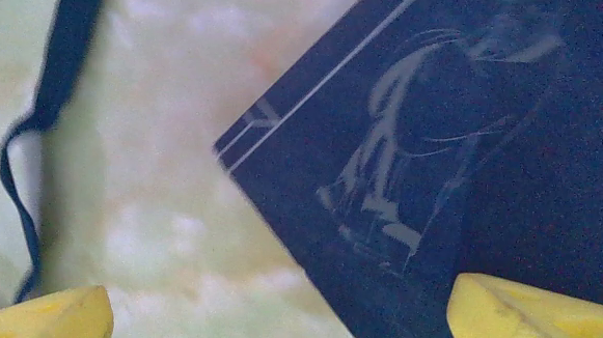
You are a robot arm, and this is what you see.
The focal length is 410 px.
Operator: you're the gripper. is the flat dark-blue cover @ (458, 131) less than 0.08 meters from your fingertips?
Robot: Yes
